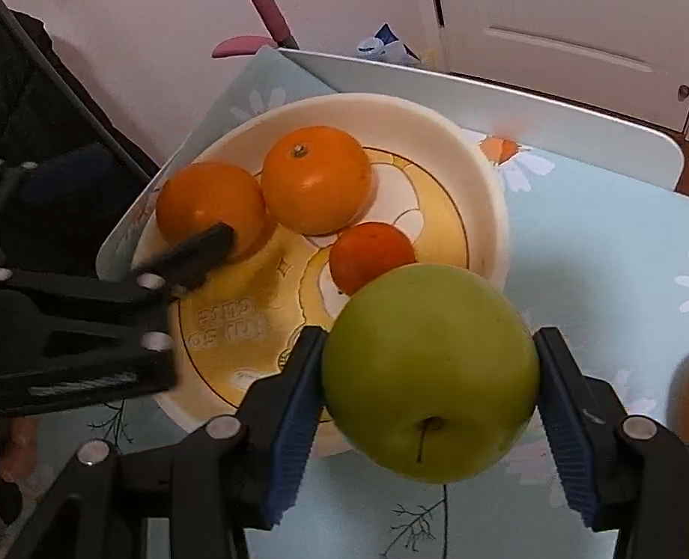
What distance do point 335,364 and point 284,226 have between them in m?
0.167

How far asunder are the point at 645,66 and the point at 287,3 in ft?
2.931

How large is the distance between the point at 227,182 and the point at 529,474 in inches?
7.78

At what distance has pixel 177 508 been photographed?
0.197 feet

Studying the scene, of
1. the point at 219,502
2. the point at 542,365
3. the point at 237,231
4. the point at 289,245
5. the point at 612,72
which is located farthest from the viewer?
the point at 612,72

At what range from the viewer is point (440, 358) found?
0.292 feet

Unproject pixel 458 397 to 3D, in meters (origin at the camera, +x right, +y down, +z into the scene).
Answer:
(0.022, 0.024, 0.088)

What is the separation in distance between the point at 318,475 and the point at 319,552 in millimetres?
37

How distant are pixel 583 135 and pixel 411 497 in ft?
0.634

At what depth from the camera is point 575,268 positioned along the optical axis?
19.8 centimetres

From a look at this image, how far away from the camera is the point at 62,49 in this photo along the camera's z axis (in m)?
0.514

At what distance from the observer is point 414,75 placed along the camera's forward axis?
0.241m

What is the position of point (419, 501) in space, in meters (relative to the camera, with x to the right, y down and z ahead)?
(0.027, 0.095, 0.177)

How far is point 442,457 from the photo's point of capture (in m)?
0.096

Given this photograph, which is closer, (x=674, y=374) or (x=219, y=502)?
(x=219, y=502)

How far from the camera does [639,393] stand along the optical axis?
16.3 centimetres

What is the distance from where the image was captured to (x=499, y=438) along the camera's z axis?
9.2cm

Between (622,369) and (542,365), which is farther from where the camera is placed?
(622,369)

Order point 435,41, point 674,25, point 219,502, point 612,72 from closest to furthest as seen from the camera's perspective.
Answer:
point 219,502
point 674,25
point 612,72
point 435,41

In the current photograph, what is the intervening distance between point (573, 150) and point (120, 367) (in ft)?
0.750

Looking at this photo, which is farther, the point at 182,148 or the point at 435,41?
the point at 435,41

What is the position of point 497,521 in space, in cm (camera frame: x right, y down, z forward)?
(5.7, 10.2, 16.2)

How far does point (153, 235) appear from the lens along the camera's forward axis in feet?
0.828
